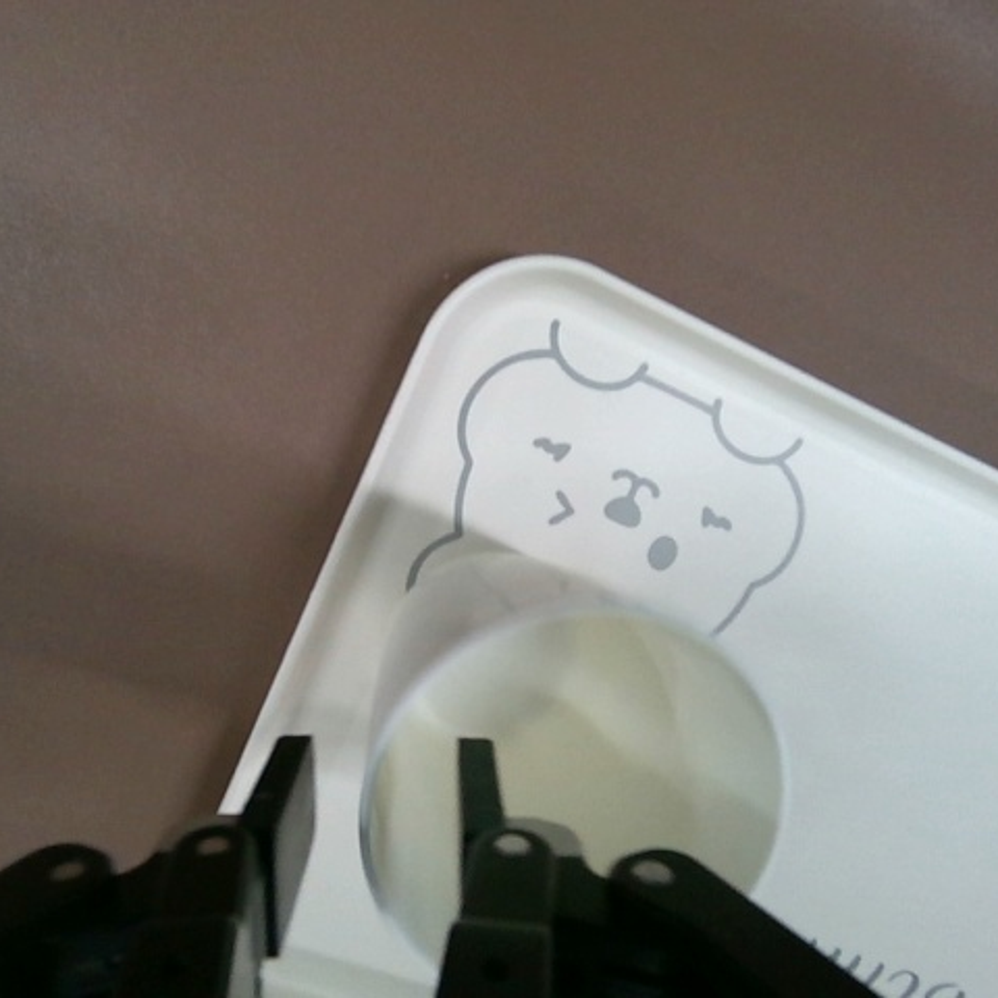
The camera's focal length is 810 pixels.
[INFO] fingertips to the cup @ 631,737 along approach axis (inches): 1.3
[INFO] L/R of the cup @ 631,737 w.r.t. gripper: right
